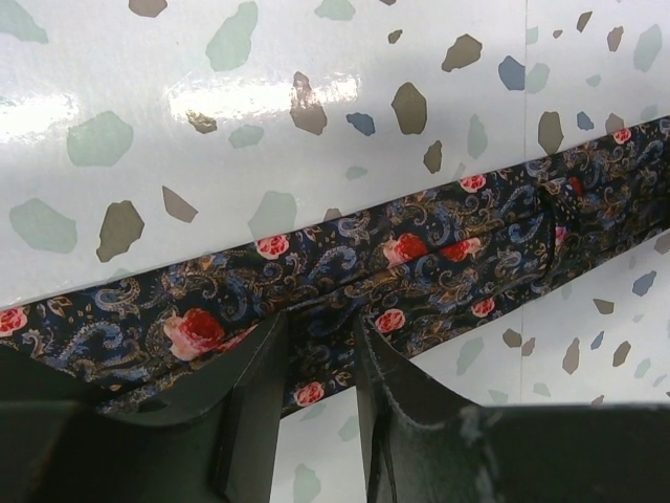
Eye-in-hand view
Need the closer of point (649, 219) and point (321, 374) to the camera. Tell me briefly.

It looks like point (321, 374) is nearer.

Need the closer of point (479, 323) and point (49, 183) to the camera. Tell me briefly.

It looks like point (49, 183) is nearer.

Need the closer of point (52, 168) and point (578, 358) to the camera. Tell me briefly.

It looks like point (52, 168) is nearer.

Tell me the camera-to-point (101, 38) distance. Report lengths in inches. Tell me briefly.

Roughly 4.5 inches from the viewpoint.

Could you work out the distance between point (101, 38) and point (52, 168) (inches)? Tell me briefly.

Straight line: 1.6 inches.

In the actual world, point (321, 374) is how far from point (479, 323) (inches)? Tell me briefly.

Around 3.0 inches, point to point.

